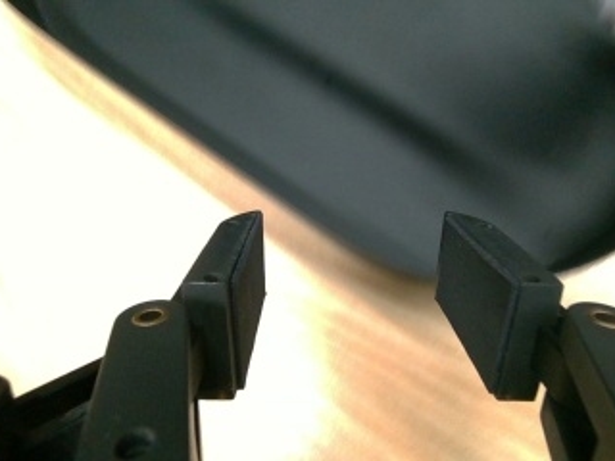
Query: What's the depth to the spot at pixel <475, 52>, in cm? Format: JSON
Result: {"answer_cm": 15.8}
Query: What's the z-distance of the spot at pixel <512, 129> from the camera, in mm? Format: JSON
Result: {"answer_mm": 151}
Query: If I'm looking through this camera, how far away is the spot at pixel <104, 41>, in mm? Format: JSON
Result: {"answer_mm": 187}
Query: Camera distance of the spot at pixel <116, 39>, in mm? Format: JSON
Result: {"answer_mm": 186}
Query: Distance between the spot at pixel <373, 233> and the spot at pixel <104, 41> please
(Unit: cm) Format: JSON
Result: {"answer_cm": 14.7}
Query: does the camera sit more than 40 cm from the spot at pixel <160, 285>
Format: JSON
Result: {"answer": false}
